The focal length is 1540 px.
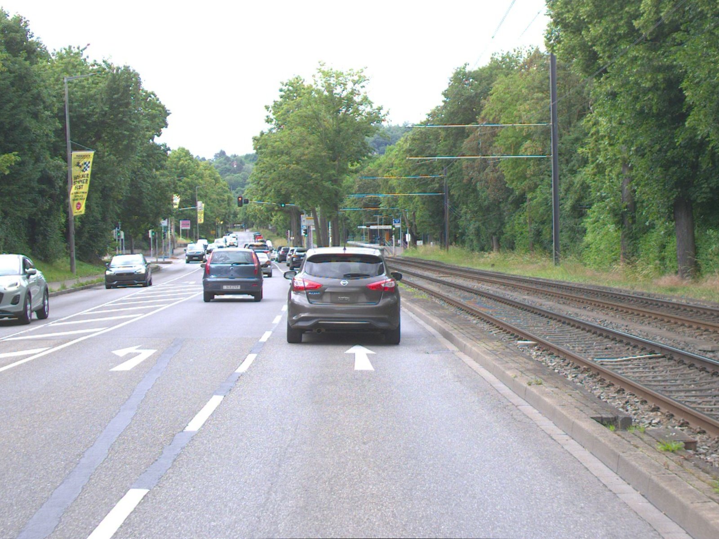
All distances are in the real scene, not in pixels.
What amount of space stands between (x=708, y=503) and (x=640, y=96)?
41527 mm

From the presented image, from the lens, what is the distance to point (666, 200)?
48.0m

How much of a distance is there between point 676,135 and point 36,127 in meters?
33.8

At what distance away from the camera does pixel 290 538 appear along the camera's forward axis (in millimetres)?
7915

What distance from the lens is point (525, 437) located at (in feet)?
40.4

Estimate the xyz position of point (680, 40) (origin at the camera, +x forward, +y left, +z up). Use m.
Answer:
(49.16, -10.25, 7.28)

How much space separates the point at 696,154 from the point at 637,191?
10005 millimetres

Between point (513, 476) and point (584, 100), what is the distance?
70.9m

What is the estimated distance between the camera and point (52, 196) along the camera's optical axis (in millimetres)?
73362

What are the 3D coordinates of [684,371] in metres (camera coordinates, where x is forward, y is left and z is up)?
(20.15, -4.26, -1.33)

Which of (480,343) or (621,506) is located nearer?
(621,506)

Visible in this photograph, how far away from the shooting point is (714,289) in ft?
138

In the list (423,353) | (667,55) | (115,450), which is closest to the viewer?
(115,450)

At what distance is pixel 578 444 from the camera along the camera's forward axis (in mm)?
11866

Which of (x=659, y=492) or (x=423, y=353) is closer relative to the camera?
(x=659, y=492)

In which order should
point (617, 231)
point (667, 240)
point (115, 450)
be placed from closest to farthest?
point (115, 450) < point (667, 240) < point (617, 231)

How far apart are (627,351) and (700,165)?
24.7 meters

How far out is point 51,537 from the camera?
7923 mm

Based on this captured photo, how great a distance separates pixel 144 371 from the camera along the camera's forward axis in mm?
18832

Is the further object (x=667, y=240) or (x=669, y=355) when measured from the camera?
(x=667, y=240)

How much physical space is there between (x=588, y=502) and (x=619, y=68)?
5024cm

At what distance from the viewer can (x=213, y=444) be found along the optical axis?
11.8 meters

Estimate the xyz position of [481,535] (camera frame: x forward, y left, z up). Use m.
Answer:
(8.27, -0.65, -1.42)
